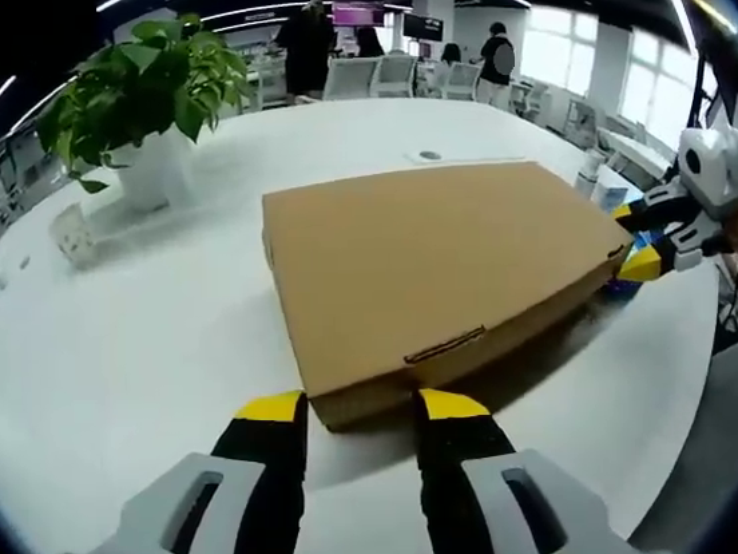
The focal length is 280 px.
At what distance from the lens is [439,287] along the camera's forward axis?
131 millimetres

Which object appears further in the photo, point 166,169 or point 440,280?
point 166,169

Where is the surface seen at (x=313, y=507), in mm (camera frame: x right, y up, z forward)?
(-33, -141, 127)

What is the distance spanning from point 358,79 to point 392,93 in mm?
823

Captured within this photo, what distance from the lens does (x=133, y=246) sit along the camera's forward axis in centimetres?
29.0

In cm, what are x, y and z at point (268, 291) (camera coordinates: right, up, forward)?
(-9.3, -1.3, 24.8)

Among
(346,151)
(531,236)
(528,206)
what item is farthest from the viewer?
(346,151)

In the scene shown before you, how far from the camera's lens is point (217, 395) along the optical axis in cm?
17.5

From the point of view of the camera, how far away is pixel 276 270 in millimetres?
137

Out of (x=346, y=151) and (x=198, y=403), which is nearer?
(x=198, y=403)

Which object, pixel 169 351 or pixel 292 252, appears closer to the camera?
pixel 292 252

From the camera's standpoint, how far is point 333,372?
0.333 feet

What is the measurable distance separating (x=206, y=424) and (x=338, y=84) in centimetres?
206.0

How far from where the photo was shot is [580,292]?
15.2cm

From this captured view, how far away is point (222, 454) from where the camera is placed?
0.200ft

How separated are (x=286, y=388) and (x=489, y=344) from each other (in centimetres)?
13.9

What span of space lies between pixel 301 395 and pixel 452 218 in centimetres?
13.3

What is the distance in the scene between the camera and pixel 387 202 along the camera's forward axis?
0.582ft

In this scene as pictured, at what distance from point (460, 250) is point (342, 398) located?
9.7 cm

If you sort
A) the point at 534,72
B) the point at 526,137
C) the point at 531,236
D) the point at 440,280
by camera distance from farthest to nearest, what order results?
the point at 534,72, the point at 526,137, the point at 531,236, the point at 440,280

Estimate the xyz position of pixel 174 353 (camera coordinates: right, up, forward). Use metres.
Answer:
(-0.166, -0.068, 0.193)

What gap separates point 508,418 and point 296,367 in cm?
16.1

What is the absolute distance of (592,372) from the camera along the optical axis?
0.603 feet
